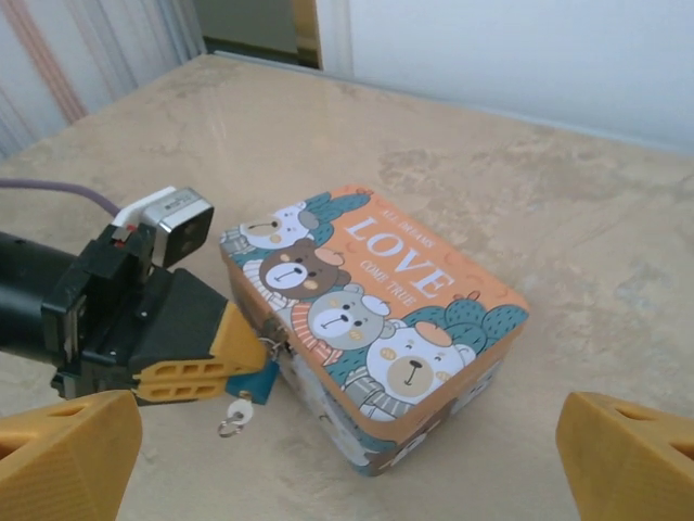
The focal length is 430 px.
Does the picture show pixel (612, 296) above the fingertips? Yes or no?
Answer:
yes
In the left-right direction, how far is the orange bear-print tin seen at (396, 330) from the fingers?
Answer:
right by 2.8 cm
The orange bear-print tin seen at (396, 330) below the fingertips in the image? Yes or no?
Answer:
no
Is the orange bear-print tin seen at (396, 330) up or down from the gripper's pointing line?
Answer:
down
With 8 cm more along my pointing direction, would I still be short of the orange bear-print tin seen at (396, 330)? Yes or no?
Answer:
yes
